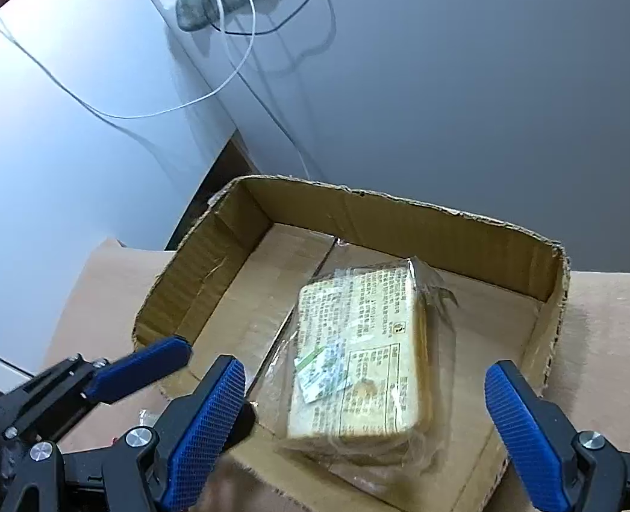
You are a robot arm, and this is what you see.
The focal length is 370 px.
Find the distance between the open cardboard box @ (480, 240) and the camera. Approximately 20 cm.
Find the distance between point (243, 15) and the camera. Approximately 52 cm.
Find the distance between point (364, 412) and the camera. Approximately 18 cm.
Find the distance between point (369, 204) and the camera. Approximately 24 cm.
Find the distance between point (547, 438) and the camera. Approximately 7 cm.
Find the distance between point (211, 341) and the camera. Approximately 30 cm.
